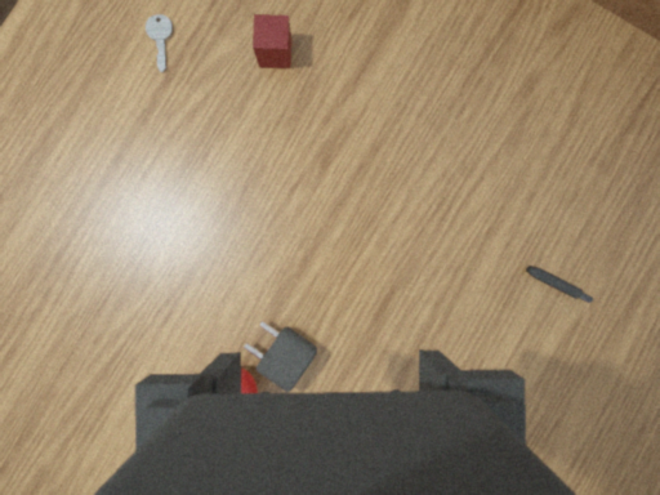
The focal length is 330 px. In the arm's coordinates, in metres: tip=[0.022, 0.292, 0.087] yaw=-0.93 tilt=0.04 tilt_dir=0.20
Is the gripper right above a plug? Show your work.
Plug: at (284, 357)
Spot straight below the gripper: (327, 322)
Offset right in the picture ≈ -0.029 m
Offset up in the picture ≈ -0.021 m
Picture right, in the arm's axes = (cos(yaw), sin(yaw)) = (cos(-0.93), sin(-0.93)) = (0.598, -0.802)
Picture up, in the arm's axes = (-sin(yaw), cos(yaw)) = (0.802, 0.598)
Move = offset right × picture right + offset up × picture up = -0.029 × (0.598, -0.802) + (-0.021) × (0.802, 0.598) = (-0.034, 0.011) m
Goal = tip + move = (0.022, 0.292) + (-0.034, 0.011) = (-0.012, 0.303) m
Length of the move = √((-0.034)² + 0.011²) = 0.036 m
Lined up (within 0.02 m)? 0.036 ≥ 0.02, so no
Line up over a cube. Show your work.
Cube: at (272, 41)
Spot straight below the gripper: (327, 322)
Offset right in the picture ≈ -0.036 m
Offset up in the picture ≈ 0.198 m
Picture right, in the arm's axes = (cos(yaw), sin(yaw)) = (cos(-0.93), sin(-0.93)) = (0.598, -0.802)
Picture up, in the arm's axes = (-sin(yaw), cos(yaw)) = (0.802, 0.598)
Move = offset right × picture right + offset up × picture up = -0.036 × (0.598, -0.802) + 0.198 × (0.802, 0.598) = (0.137, 0.147) m
Goal = tip + move = (0.022, 0.292) + (0.137, 0.147) = (0.159, 0.439) m
Length of the move = √(0.137² + 0.147²) = 0.201 m
Lined up before moving (within 0.02 m)? 0.201 ≥ 0.02, so no
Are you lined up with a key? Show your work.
Key: at (160, 36)
Spot straight below the gripper: (327, 322)
Offset right in the picture ≈ -0.124 m
Offset up in the picture ≈ 0.216 m
Picture right, in the arm's axes = (cos(yaw), sin(yaw)) = (cos(-0.93), sin(-0.93)) = (0.598, -0.802)
Picture up, in the arm's axes = (-sin(yaw), cos(yaw)) = (0.802, 0.598)
Move = offset right × picture right + offset up × picture up = -0.124 × (0.598, -0.802) + 0.216 × (0.802, 0.598) = (0.099, 0.229) m
Goal = tip + move = (0.022, 0.292) + (0.099, 0.229) = (0.121, 0.521) m
Length of the move = √(0.099² + 0.229²) = 0.249 m
Lined up (within 0.02 m)? 0.249 ≥ 0.02, so no
